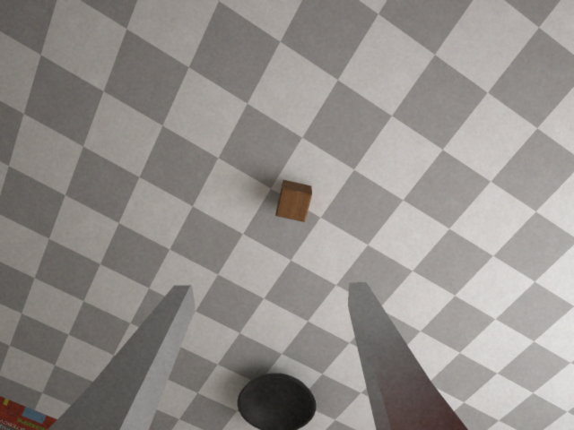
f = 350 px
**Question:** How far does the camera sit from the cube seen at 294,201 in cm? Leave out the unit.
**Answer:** 31.3

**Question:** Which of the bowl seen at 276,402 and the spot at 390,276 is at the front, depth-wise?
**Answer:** spot at 390,276

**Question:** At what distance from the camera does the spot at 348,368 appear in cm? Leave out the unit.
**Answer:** 42.2

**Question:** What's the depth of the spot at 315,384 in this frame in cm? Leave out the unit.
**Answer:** 43.4

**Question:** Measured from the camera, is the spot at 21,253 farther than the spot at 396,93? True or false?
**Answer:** True

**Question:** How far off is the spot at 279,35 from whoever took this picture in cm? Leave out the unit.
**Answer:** 28.8

